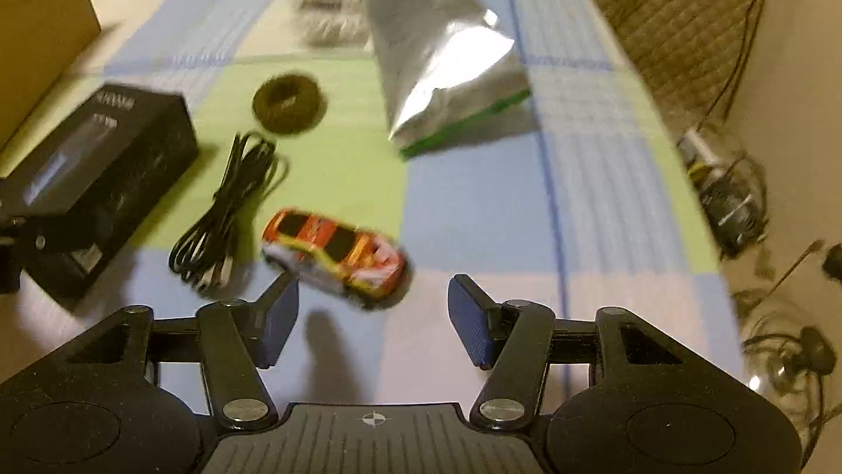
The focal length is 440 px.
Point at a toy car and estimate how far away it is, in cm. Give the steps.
Location: (336, 251)
Endpoints: (266, 225), (406, 284)
Size in pixels = sqrt((406 - 266)^2 + (284 - 225)^2) = 152 px
True size ≈ 6.7 cm
Distance = focal length * true size / size in pixels = 440 * 6.7 / 152 = 19.4 cm
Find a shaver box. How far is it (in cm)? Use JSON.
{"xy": [104, 172], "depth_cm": 18.7}
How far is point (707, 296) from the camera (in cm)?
16.1
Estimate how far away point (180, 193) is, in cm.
23.5
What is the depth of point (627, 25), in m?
0.612
